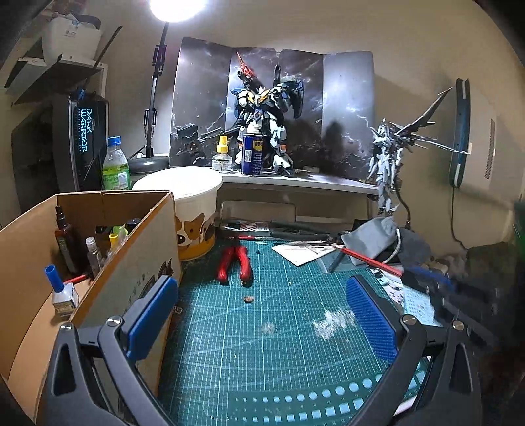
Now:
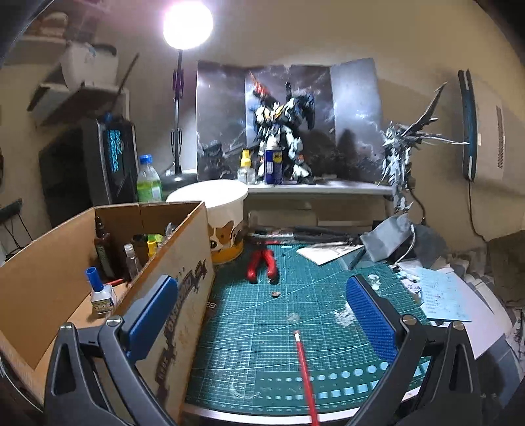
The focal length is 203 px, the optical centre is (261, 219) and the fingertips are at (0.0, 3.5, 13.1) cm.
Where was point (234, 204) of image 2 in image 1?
[206, 196]
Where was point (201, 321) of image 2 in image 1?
[167, 329]
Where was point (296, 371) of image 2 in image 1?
[273, 391]
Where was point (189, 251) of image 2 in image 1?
[154, 247]
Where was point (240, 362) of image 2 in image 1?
[211, 379]
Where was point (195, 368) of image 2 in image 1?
[162, 385]
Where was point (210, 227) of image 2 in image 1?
[178, 221]
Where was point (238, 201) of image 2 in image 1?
[211, 192]
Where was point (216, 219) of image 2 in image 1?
[185, 212]
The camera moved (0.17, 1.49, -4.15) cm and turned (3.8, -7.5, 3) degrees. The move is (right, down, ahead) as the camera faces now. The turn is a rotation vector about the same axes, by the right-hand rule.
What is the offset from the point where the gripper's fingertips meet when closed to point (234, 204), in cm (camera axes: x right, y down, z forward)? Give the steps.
Same point in image 1: (206, 196)
Lens distortion: small
Without the rotation = (206, 196) rotated by (-3.8, 7.5, -3) degrees = (233, 212)
Parallax in y = 212 − 204 = 8 px, too small to triangulate
Depth ≈ 37.8 cm
Right of the camera = (x − centre x) × depth / focal length = (234 − 261) × 37.8 / 203 = -5.0 cm
Down from the camera = (y − centre y) × depth / focal length = (204 − 219) × 37.8 / 203 = -2.8 cm
Offset = (right, down, depth) − fingertips = (-5.0, -2.8, 37.8) − (0.0, 3.5, 13.1) = (-5.0, -6.3, 24.7) cm
Is that point where the fingertips would close? no
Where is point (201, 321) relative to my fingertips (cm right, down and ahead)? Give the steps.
Same point in image 1: (167, 329)
Lens distortion: too large to triangulate
Depth ≈ 25.6 cm
Right of the camera ≈ -8.6 cm
Down from the camera ≈ 14.6 cm
Offset = (right, down, depth) − fingertips = (-8.6, 14.6, 25.6) − (0.0, 3.5, 13.1) = (-8.6, 11.1, 12.5) cm
Is that point where the fingertips would close? no
